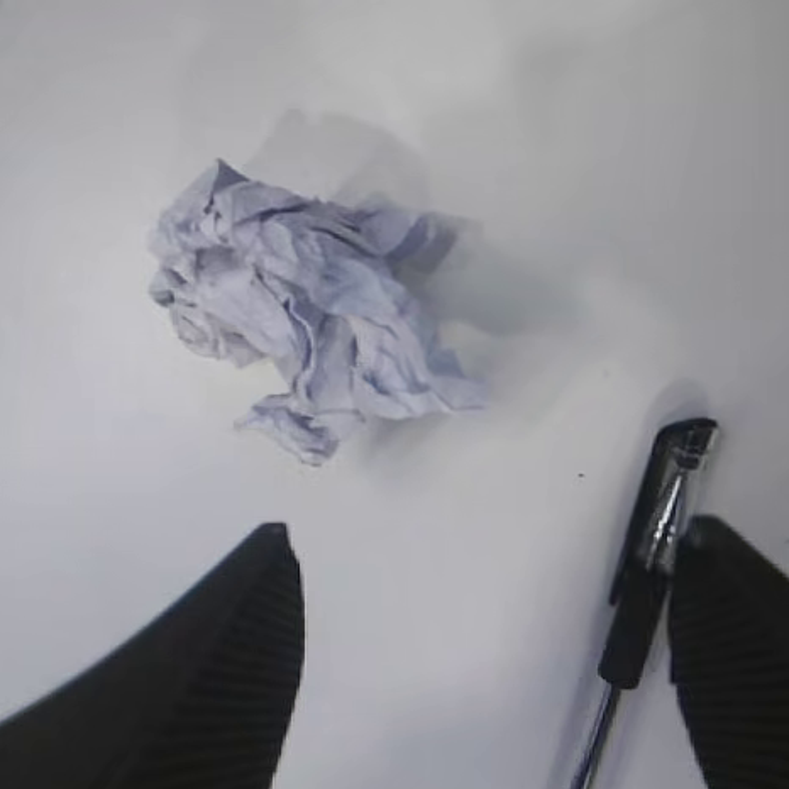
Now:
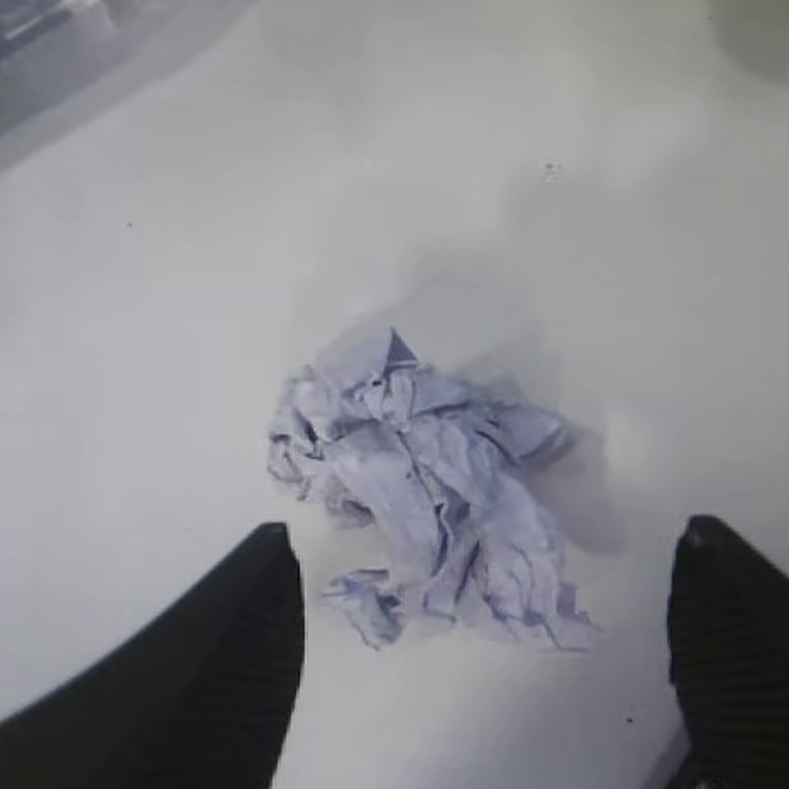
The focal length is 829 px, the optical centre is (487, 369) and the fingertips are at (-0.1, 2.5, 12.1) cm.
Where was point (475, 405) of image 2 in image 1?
[313, 209]
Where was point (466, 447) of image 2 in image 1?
[291, 239]
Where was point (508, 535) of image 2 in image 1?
[357, 310]
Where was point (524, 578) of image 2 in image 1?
[396, 351]
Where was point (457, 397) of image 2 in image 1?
[285, 201]
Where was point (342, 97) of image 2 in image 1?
out of view
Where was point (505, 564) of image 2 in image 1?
[373, 343]
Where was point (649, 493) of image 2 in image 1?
[540, 264]
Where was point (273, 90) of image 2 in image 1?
out of view
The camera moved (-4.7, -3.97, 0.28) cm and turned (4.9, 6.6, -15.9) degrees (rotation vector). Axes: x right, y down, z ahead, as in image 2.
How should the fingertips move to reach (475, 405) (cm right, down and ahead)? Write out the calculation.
Match in image 1: (313, 209)
Lens distortion: small
Without the rotation = (313, 209) rotated by (-4.9, -6.6, 15.9) degrees = (257, 222)
Shift in x = 257 - 475 = -218 px
Pixels from centre = 257 - 487 = -230 px
Depth = (focal length × move right - pixels from centre × move ahead) / shift = (829 × (-4.7) - (-230) × 0.28) / (-218) = (-3896.3 - (-64.4)) / (-218) = -3831.9 / (-218) = 17.6 cm
Right of the camera = (x - centre x) × depth / focal length = (475 - 487) × 17.6 / 829 = -0.3 cm
Down from the camera = (y - centre y) × depth / focal length = (405 - 369) × 17.6 / 829 = 0.8 cm
From the fingertips = (right, down, depth) - fingertips = (-0.3, 0.8, 17.6) - (-0.1, 2.5, 12.1) = (-0.2, -1.7, 5.5) cm
Would the fingertips close on that exact spot? no
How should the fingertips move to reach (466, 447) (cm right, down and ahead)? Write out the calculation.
Match in image 1: (291, 239)
Lens distortion: small
Without the rotation = (291, 239) rotated by (-4.9, -6.6, 15.9) degrees = (226, 244)
Shift in x = 226 - 466 = -240 px
Pixels from centre = 226 - 487 = -261 px
Depth = (focal length × move right - pixels from centre × move ahead) / shift = (829 × (-4.7) - (-261) × 0.28) / (-240) = (-3896.3 - (-73.08)) / (-240) = -3823.22 / (-240) = 15.9 cm
Right of the camera = (x - centre x) × depth / focal length = (466 - 487) × 15.9 / 829 = -0.4 cm
Down from the camera = (y - centre y) × depth / focal length = (447 - 369) × 15.9 / 829 = 1.5 cm
From the fingertips = (right, down, depth) - fingertips = (-0.4, 1.5, 15.9) - (-0.1, 2.5, 12.1) = (-0.3, -1.0, 3.8) cm
Would the fingertips close on that exact spot? no
